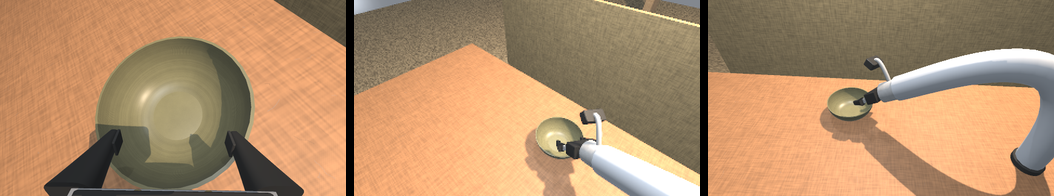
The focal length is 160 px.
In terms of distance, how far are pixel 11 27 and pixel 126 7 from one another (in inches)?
13.59

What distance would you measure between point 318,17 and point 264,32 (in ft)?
1.40

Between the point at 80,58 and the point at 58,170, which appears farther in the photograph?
the point at 80,58

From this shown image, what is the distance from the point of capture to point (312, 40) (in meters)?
0.21

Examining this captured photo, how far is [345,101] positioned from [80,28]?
0.45 meters

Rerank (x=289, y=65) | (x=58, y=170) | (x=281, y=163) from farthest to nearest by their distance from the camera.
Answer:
(x=58, y=170)
(x=289, y=65)
(x=281, y=163)

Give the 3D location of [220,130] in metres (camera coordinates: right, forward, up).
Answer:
(0.054, 0.178, -0.037)

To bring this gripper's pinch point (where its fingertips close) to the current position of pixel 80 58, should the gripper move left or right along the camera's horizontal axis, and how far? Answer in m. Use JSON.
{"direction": "left", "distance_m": 0.179}

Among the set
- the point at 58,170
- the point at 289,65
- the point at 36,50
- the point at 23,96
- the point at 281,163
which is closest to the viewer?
the point at 281,163

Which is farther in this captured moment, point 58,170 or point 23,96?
point 23,96

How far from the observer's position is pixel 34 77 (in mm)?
319

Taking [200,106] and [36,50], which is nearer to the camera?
[200,106]

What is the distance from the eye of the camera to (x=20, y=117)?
11.24 inches

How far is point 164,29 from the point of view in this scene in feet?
0.92

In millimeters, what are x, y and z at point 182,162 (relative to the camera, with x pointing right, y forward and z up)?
(11, 174, -71)

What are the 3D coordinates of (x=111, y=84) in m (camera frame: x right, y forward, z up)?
(-0.077, 0.197, 0.017)

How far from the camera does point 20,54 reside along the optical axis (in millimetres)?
363

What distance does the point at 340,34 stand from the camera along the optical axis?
456 millimetres

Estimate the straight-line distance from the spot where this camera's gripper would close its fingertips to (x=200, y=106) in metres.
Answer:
0.09

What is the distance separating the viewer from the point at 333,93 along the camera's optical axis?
17.9cm

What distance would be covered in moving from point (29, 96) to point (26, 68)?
7.9cm

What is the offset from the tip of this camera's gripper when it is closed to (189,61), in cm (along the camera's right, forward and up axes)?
(2.2, 8.4, 7.9)

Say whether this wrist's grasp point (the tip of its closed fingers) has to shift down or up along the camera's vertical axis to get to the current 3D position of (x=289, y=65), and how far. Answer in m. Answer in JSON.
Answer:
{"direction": "up", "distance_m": 0.072}

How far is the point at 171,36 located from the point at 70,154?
242mm

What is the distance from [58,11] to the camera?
0.40 meters

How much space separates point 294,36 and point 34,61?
478 millimetres

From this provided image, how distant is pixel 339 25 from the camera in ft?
1.46
